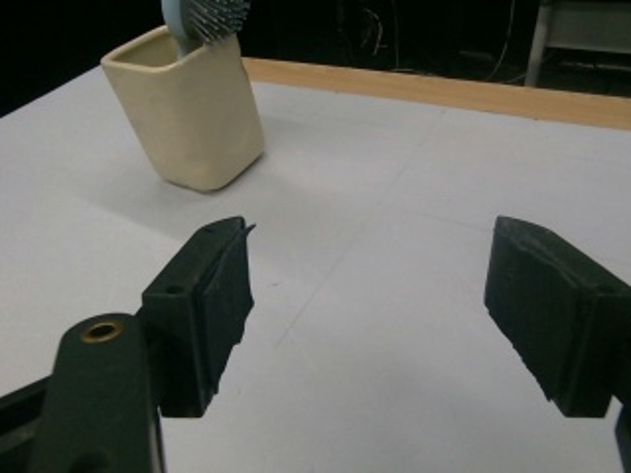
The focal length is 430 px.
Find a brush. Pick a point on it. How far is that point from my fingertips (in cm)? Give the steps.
Where the fingertips would meet: at (368, 269), depth ≈ 11.2 cm
Brush: at (204, 20), depth ≈ 28.1 cm
Forward = object depth − fingertip depth = 28.1 − 11.2 = 16.9 cm
Right of the fingertips ≈ -9.4 cm
Down from the fingertips ≈ -15.2 cm
Straight-line distance = √(forward² + right² + down²) = √(16.9² + (-9.4)² + (-15.2)²) = 24.6 cm
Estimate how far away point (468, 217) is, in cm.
29.2
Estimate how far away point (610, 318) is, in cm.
7.0
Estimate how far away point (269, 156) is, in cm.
38.0
